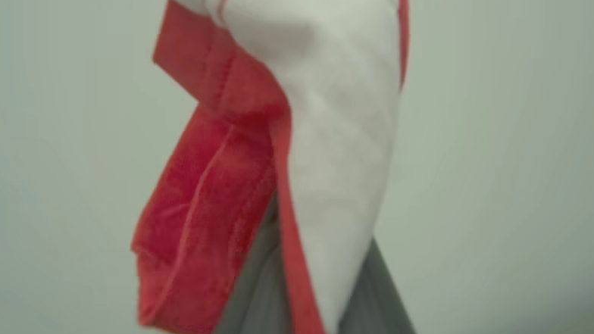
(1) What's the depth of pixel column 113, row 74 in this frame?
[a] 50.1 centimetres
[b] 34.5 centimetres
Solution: [b]
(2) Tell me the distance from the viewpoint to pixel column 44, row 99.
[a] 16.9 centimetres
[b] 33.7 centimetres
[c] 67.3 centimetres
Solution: [b]
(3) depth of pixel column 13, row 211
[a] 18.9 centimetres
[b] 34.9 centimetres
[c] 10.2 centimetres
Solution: [b]
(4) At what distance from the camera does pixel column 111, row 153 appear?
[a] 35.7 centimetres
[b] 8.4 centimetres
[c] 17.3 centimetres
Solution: [a]
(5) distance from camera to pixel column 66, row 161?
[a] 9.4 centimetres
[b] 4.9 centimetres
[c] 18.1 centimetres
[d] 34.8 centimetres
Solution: [d]
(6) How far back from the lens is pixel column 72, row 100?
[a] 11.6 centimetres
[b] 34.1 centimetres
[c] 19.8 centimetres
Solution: [b]
